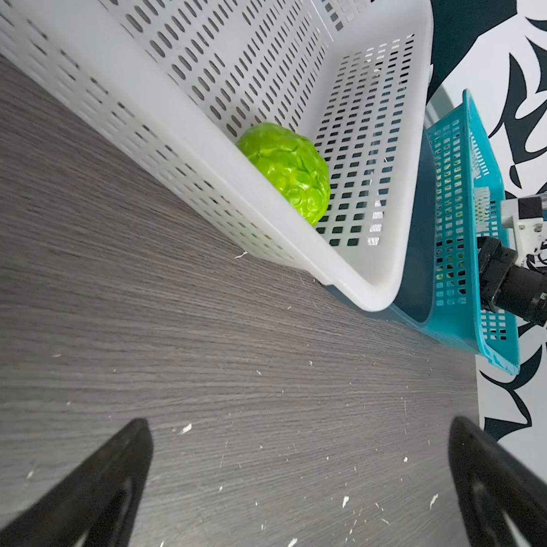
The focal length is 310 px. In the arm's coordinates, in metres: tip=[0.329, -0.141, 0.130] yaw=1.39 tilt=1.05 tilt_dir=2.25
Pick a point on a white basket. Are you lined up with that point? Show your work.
White basket: at (317, 63)
Where the gripper would land if it went straight down: (140, 397)
Gap right in the picture: about 0.144 m
Gap up in the picture: about 0.302 m
Picture right, in the arm's axes = (cos(yaw), sin(yaw)) = (cos(1.39), sin(1.39)) = (0.180, 0.984)
Picture up, in the arm's axes = (-sin(yaw), cos(yaw)) = (-0.984, 0.180)
Move = gap right * picture right + gap up * picture up = 0.144 * (0.180, 0.984) + 0.302 * (-0.984, 0.180) = (-0.271, 0.196) m
Goal = tip + move = (0.329, -0.141) + (-0.271, 0.196) = (0.058, 0.055) m
Distance to move = sqrt((-0.271)^2 + 0.196^2) = 0.334 m
Lined up (within 0.02 m)? 0.334 >= 0.02, so no
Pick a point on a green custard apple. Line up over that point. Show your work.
Green custard apple: at (287, 158)
Where the gripper would land if it went straight down: (140, 397)
Gap right in the picture: about 0.041 m
Gap up in the picture: about 0.126 m
Picture right, in the arm's axes = (cos(yaw), sin(yaw)) = (cos(1.39), sin(1.39)) = (0.180, 0.984)
Picture up, in the arm's axes = (-sin(yaw), cos(yaw)) = (-0.984, 0.180)
Move = gap right * picture right + gap up * picture up = 0.041 * (0.180, 0.984) + 0.126 * (-0.984, 0.180) = (-0.117, 0.063) m
Goal = tip + move = (0.329, -0.141) + (-0.117, 0.063) = (0.212, -0.078) m
Distance to move = sqrt((-0.117)^2 + 0.063^2) = 0.133 m
Lined up already (within 0.02 m)? 0.133 >= 0.02, so no
